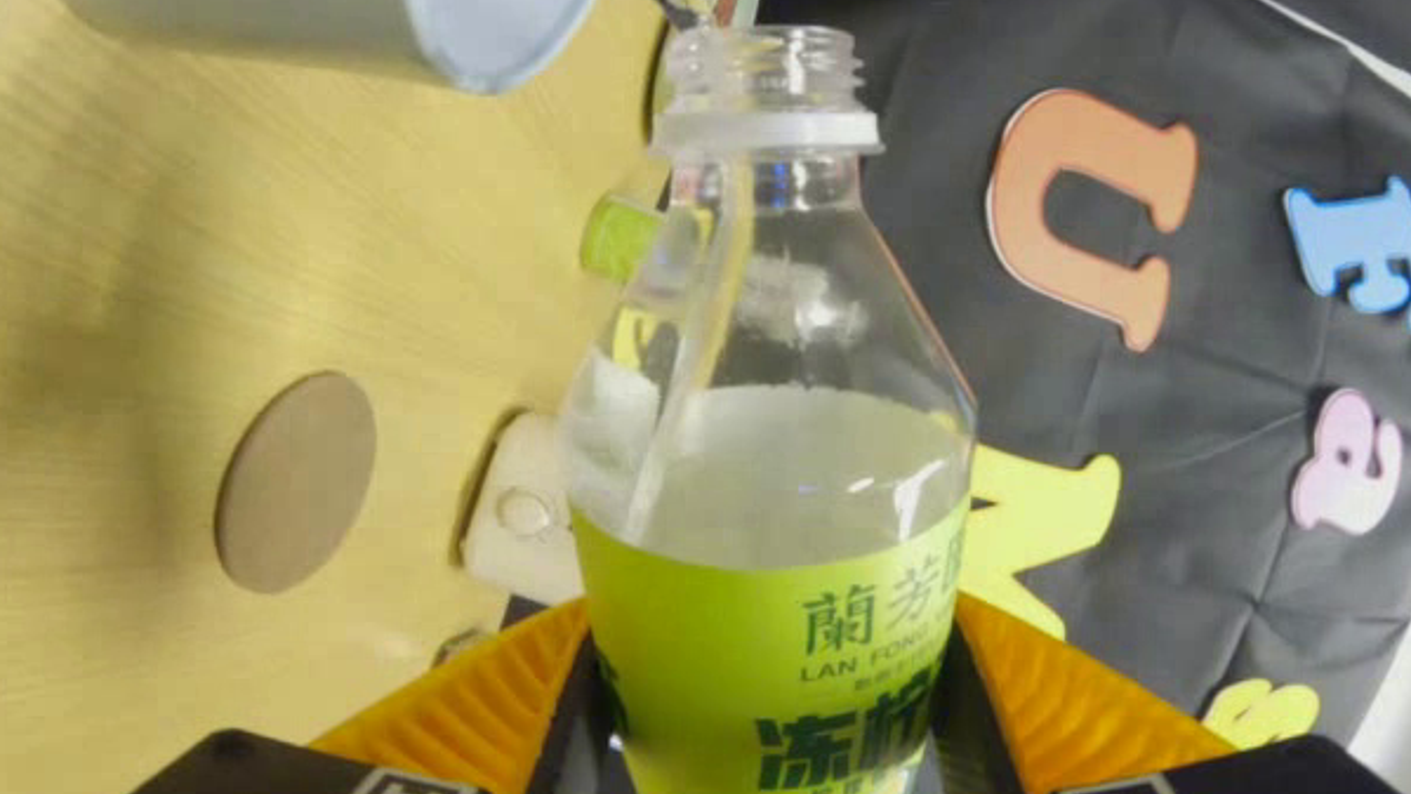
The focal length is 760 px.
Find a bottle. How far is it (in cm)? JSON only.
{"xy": [766, 415], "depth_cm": 9.3}
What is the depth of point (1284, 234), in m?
0.889
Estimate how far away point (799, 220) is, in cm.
10.3
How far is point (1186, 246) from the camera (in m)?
0.857
